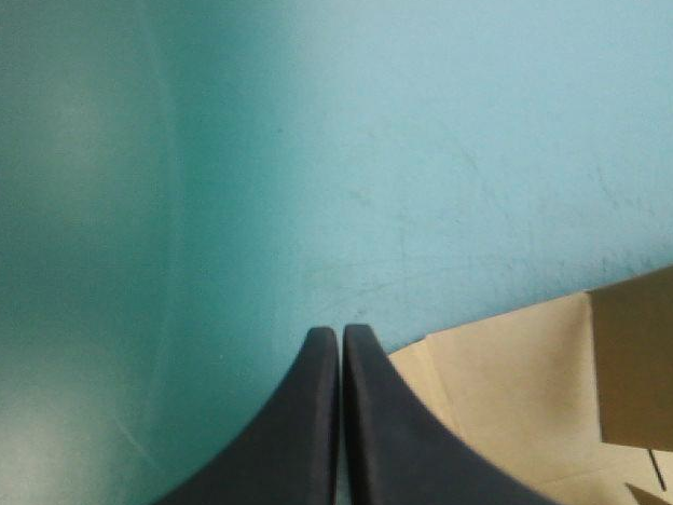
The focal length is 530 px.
Query: Say the depth of point (183, 122).
A. 0.261 m
B. 0.518 m
C. 0.367 m
D. 0.730 m
Result: C
Query: closer to camera: point (645, 91) or point (489, 389)?
A. point (645, 91)
B. point (489, 389)
Result: B
Query: Calculate the distance from point (645, 91) to point (489, 389).
A. 0.257 m
B. 0.396 m
C. 0.612 m
Result: A
Query: From the camera's point of view, which is nearer: point (655, 213) or point (177, 393)?
A. point (177, 393)
B. point (655, 213)
Result: A
Query: Give me the depth of point (229, 286).
A. 0.347 m
B. 0.757 m
Result: A
Query: Point (655, 213) and point (183, 122): distance?
A. 0.600 m
B. 0.109 m
C. 0.193 m
D. 0.340 m
Result: D
Query: depth of point (268, 123)
A. 0.038 m
B. 0.174 m
C. 0.081 m
D. 0.374 m
Result: D
